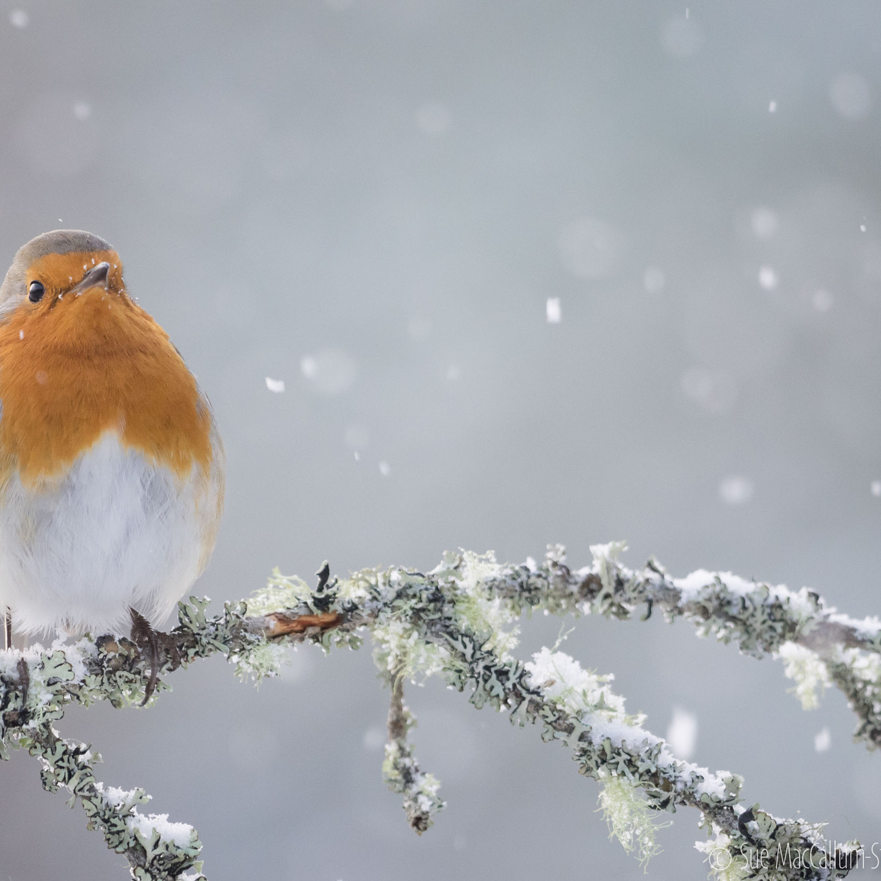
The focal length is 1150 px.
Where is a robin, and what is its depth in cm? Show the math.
Position in the image: (68, 460)
Opposite edges: (52, 630), (80, 234)
Span in the image = √((80 − 52)² + (630 − 234)²) = 397 px
Real span ≈ 9.3 cm
Distance = focal length × real span ÷ span in the image = 1150 × 9.3 ÷ 397 = 26.9 cm
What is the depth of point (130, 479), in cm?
26.1
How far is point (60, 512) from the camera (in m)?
0.259
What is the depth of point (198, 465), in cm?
27.8
